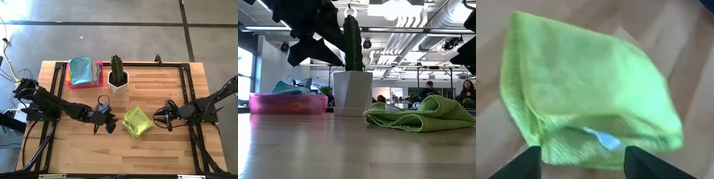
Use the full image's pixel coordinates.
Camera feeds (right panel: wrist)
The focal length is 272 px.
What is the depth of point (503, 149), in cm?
22.6
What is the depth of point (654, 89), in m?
0.298
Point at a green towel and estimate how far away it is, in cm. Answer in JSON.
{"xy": [586, 85], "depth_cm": 27.0}
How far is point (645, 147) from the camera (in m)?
0.266
